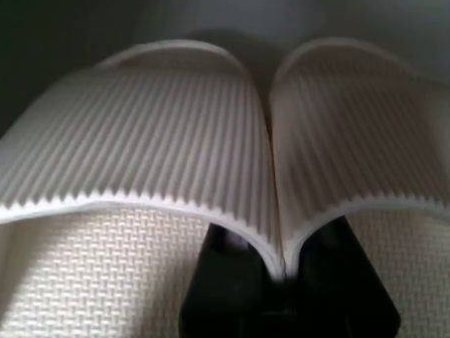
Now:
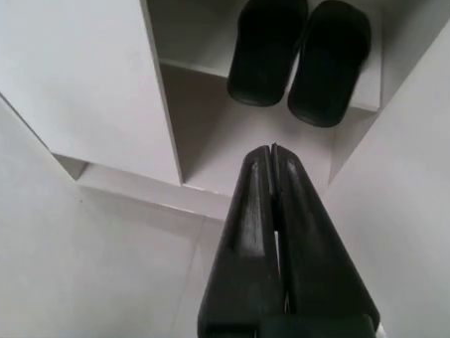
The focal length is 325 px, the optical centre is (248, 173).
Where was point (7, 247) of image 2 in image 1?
out of view
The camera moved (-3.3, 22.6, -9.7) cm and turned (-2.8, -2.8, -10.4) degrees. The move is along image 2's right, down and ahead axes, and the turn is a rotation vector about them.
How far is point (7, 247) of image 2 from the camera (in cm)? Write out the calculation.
Same point in image 1: out of view, so can't triangulate
Depth: about 63.7 cm
